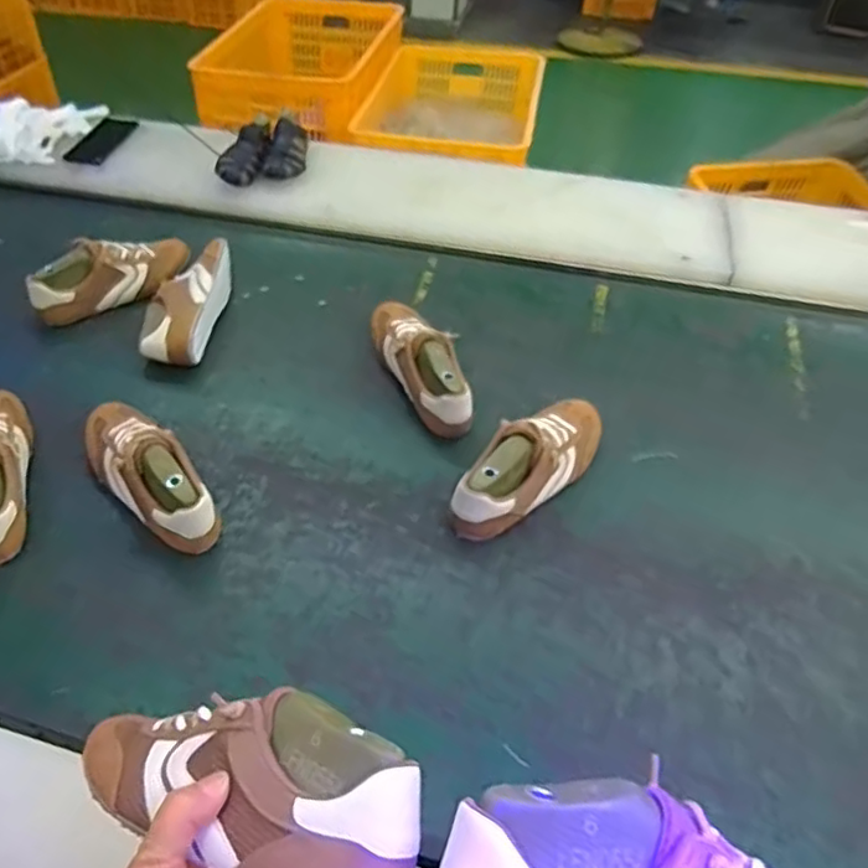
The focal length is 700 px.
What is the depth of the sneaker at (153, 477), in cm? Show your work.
Edge pixels: (90, 412), (218, 540)
Actual size across the line of sight ≈ 20.1 cm
Apparent size = √((218 - 90)² + (540 - 412)²) = 181 px
Distance from the camera = focal length · actual size / apparent size = 700 · 20.1 / 181 = 77.7 cm
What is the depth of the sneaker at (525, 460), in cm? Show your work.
Edge pixels: (450, 519), (598, 411)
Actual size across the line of sight ≈ 20.5 cm
Apparent size = √((598 - 450)² + (519 - 411)²) = 183 px
Distance from the camera = focal length · actual size / apparent size = 700 · 20.5 / 183 = 78.4 cm
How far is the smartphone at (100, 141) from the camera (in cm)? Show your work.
Edge pixels: (62, 158), (138, 123)
Actual size across the line of sight ≈ 15.7 cm
Apparent size = √((138 - 62)² + (158 - 123)²) = 84 px
Distance from the camera = focal length · actual size / apparent size = 700 · 15.7 / 84 = 130.8 cm
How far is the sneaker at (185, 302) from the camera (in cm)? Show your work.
Edge pixels: (219, 237), (160, 363)
Actual size across the line of sight ≈ 19.5 cm
Apparent size = √((219 - 160)² + (363 - 237)²) = 139 px
Distance from the camera = focal length · actual size / apparent size = 700 · 19.5 / 139 = 98.2 cm
